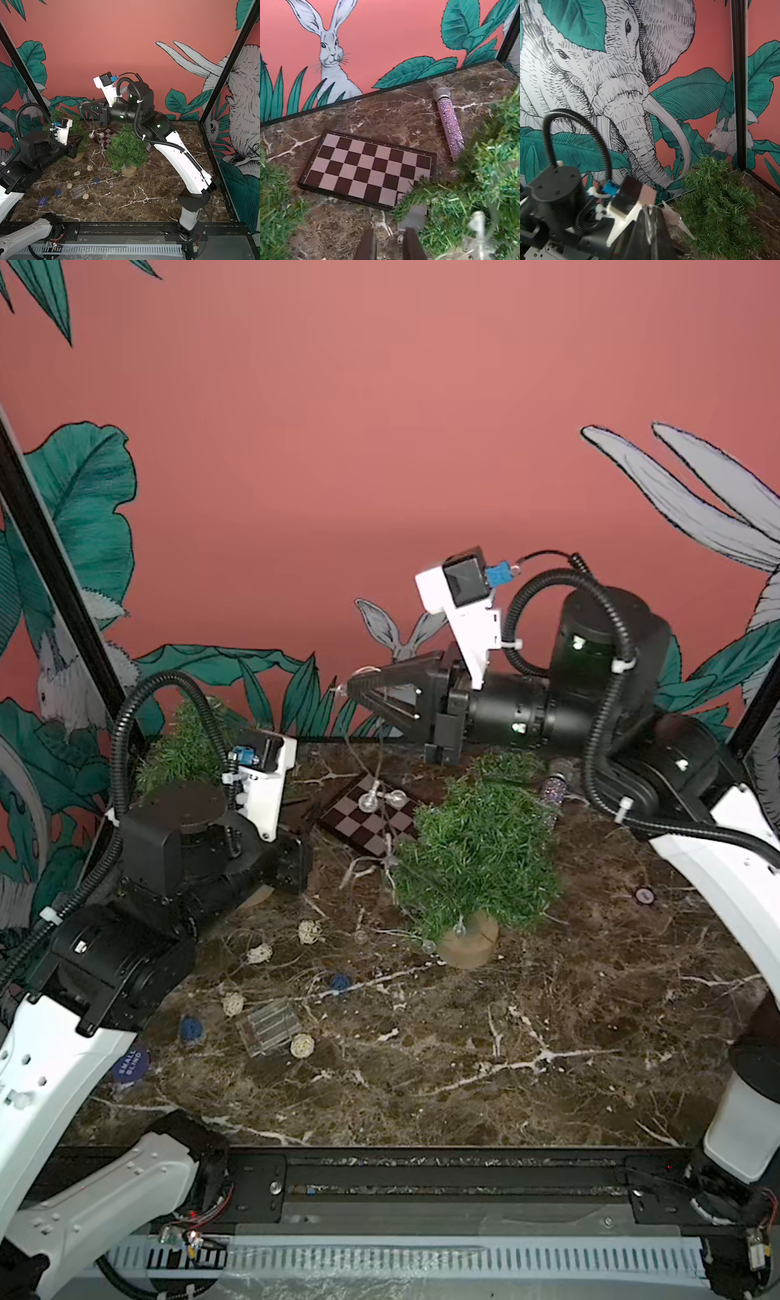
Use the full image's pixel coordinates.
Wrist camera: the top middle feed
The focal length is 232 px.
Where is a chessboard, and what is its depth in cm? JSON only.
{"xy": [368, 173], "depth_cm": 50.3}
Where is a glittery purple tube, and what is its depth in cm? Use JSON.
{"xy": [450, 123], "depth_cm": 60.8}
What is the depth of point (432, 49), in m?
0.762
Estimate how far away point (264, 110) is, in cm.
62.2
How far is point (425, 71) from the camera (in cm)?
81.4
